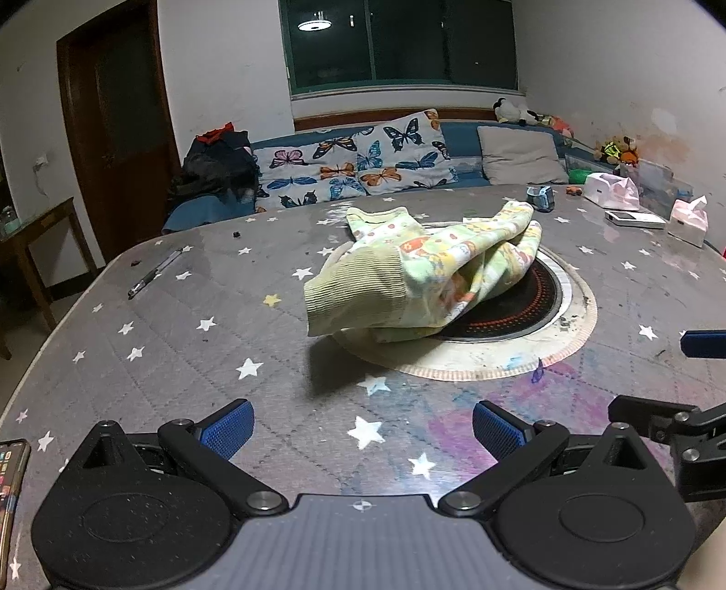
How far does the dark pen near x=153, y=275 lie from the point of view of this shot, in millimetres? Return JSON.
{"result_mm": 457}
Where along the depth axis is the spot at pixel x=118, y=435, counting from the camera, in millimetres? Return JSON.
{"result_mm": 71}
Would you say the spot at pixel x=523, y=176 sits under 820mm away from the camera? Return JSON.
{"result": false}
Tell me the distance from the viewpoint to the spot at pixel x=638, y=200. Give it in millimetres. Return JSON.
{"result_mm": 547}
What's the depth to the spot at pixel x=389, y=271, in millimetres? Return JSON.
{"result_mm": 221}
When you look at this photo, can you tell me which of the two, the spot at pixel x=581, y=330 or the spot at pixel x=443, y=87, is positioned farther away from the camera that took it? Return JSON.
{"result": "spot at pixel x=443, y=87"}
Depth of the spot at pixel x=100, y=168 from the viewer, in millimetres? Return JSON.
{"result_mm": 1793}
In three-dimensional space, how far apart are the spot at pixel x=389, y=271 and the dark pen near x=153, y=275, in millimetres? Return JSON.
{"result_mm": 415}
